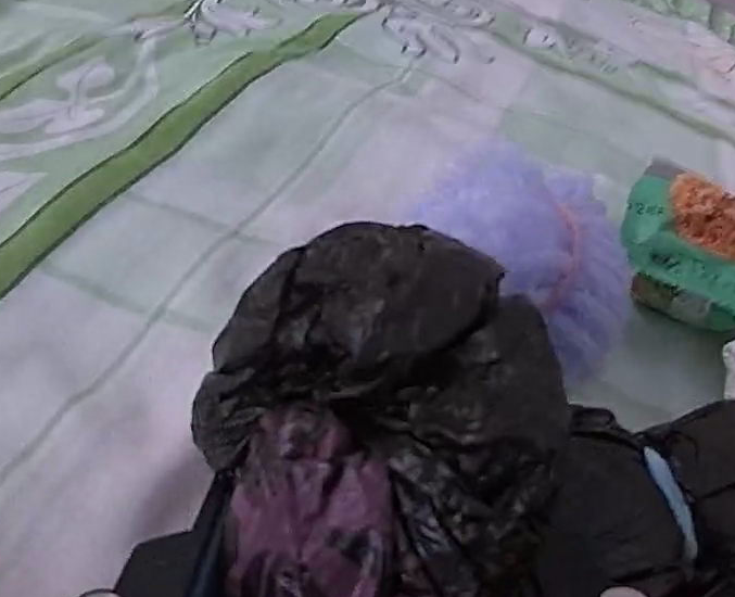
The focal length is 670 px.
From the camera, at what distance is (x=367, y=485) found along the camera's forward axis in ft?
0.283

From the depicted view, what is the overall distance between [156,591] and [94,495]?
0.214 ft

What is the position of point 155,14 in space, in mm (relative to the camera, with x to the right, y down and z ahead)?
(-115, -156, 330)

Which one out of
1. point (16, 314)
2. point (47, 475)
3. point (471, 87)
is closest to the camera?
point (47, 475)

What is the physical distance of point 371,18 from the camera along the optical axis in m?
0.370

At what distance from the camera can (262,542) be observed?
0.086 meters

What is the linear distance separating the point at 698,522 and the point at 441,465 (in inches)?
2.85

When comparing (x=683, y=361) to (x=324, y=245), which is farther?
(x=683, y=361)

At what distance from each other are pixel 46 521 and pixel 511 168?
5.63 inches

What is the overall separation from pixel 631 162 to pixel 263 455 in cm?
27.3

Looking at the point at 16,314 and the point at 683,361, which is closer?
the point at 16,314

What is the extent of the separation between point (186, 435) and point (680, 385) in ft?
0.502

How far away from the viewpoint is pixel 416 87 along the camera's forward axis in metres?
0.313

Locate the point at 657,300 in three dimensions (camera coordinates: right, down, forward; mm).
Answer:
(99, 0, 213)

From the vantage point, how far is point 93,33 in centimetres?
30.2

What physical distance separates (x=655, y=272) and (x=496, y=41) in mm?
240

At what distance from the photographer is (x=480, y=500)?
8.5 cm

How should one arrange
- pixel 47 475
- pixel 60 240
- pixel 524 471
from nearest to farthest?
pixel 524 471, pixel 47 475, pixel 60 240

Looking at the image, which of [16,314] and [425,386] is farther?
[16,314]

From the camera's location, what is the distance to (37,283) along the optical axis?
0.177 metres

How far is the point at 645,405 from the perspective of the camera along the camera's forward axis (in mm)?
191

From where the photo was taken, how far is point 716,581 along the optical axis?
118 mm

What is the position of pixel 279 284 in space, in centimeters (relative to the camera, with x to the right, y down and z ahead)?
(-1.4, -0.2, 10.5)
